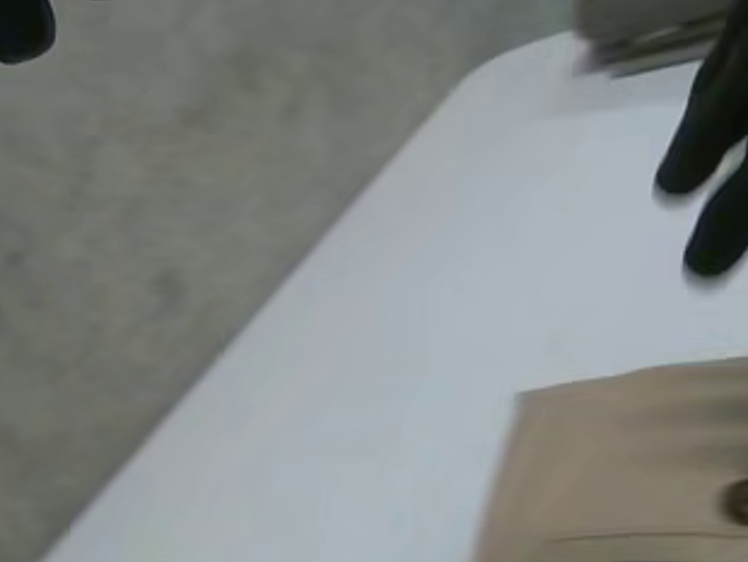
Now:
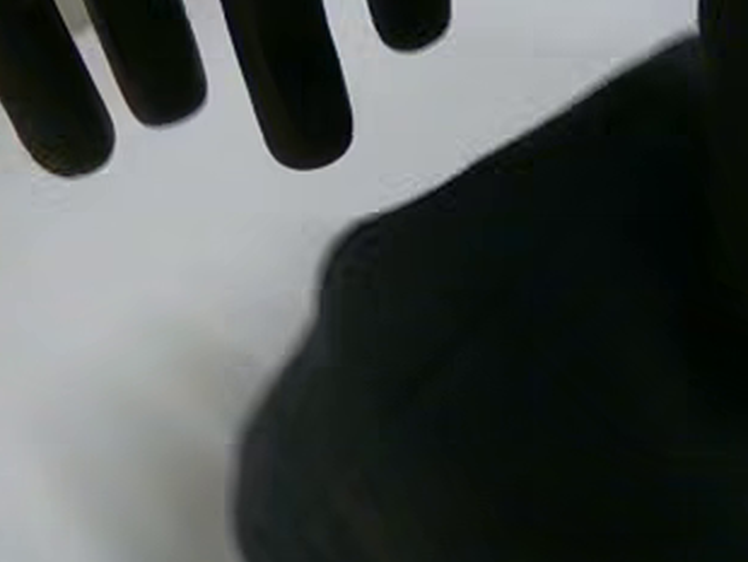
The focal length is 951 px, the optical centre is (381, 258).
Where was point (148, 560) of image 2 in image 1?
out of view
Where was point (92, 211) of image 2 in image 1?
out of view
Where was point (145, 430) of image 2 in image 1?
out of view
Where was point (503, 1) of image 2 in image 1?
out of view
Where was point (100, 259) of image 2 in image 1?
out of view
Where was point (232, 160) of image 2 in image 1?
out of view
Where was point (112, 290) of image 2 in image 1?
out of view
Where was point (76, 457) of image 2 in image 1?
out of view
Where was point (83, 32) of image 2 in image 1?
out of view
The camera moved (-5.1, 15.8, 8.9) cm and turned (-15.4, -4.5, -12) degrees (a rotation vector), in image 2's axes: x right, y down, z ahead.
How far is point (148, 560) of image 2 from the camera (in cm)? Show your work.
Match in image 1: out of view, so can't triangulate
Estimated depth: about 19.2 cm
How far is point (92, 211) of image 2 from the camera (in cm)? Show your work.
Match in image 1: out of view, so can't triangulate
Estimated depth: about 34.6 cm
